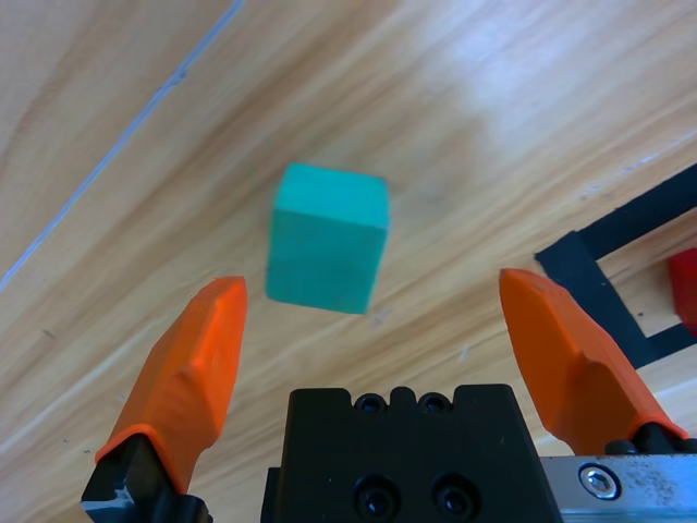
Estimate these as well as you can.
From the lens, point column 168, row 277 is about 8.4 inches away.
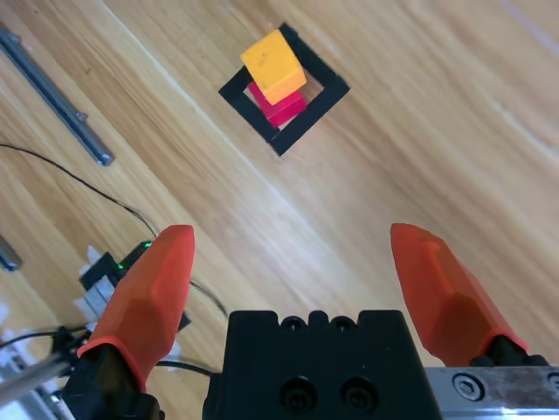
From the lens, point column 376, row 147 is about 13.9 inches away.
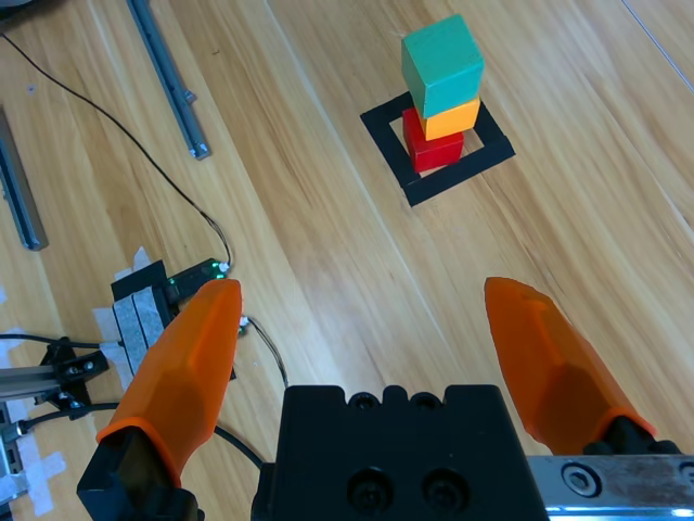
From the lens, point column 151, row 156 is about 16.5 inches away.
